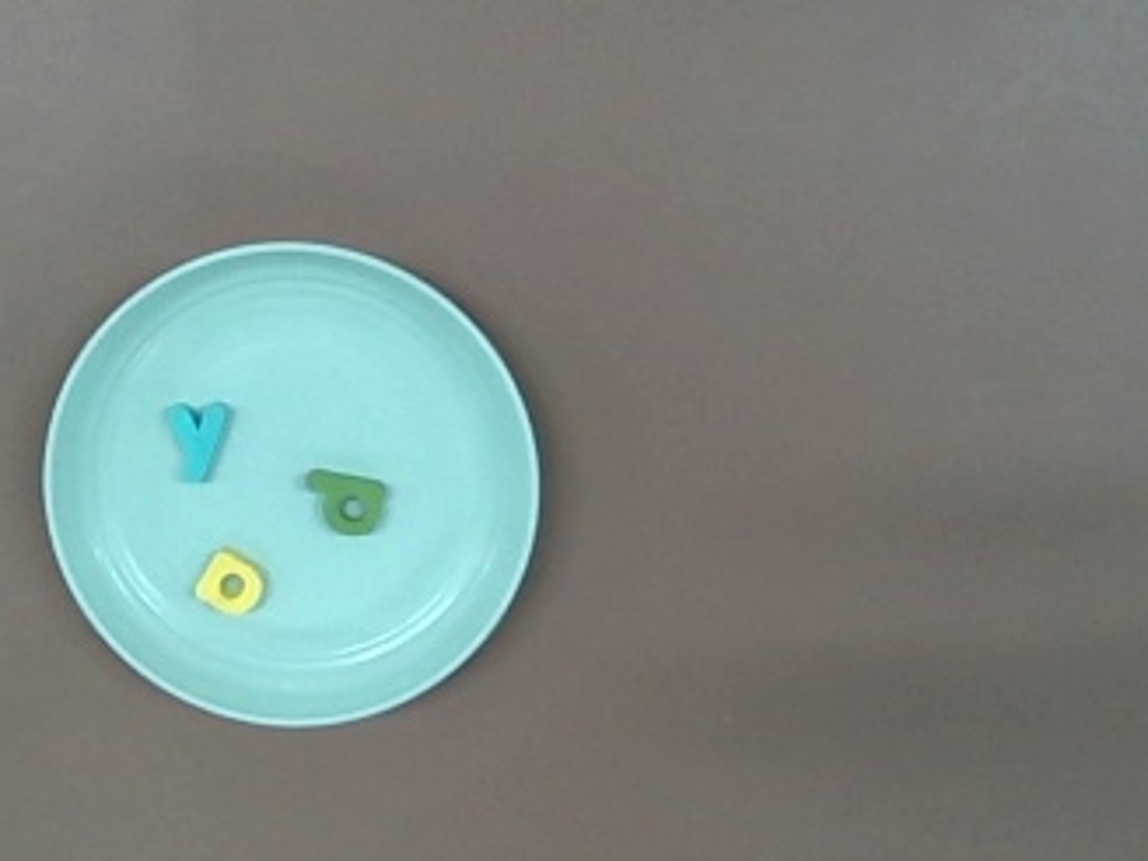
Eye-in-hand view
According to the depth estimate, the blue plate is 22.5 inches from the camera.
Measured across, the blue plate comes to 7.8 inches.
